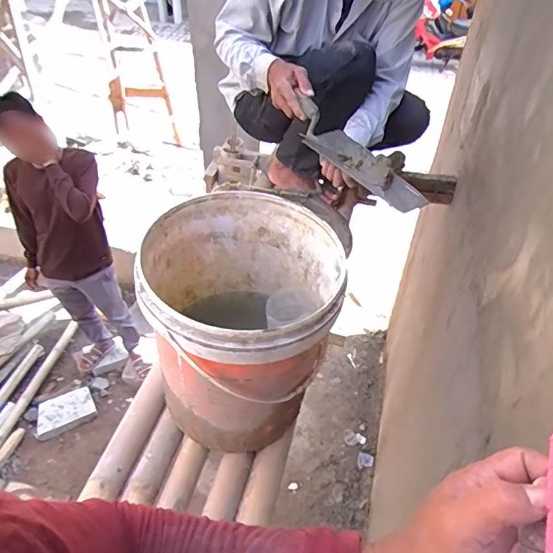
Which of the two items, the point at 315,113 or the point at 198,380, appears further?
the point at 315,113

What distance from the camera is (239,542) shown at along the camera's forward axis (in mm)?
348

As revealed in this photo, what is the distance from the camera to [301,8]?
1121 millimetres

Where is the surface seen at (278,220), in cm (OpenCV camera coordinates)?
(0.3, -9.6, 83.2)

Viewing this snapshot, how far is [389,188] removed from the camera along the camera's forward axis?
3.179 feet

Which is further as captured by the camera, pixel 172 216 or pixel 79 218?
pixel 79 218

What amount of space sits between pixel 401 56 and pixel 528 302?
2.560 ft

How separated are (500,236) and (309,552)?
83.6 cm

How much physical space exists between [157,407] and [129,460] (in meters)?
0.11

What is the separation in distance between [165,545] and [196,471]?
1.903 ft

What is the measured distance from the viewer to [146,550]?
1.150 feet

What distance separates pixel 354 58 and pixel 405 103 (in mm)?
221

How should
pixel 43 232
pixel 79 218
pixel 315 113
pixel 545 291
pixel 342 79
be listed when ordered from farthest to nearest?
pixel 43 232 → pixel 79 218 → pixel 342 79 → pixel 315 113 → pixel 545 291

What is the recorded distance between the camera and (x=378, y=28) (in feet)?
3.93

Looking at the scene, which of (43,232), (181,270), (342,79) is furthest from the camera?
(43,232)

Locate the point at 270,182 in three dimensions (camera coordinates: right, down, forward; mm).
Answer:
(-19, -290, 1483)

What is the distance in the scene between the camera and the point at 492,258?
101.3cm

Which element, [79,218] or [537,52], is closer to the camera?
[537,52]

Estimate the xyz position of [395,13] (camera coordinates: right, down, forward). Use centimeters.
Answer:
(29.0, -63.9, 117.1)

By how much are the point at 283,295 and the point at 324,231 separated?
13.3cm

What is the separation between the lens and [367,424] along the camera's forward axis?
2739 mm

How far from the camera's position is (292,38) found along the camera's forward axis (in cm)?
117.5

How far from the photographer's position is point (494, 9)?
5.451 ft
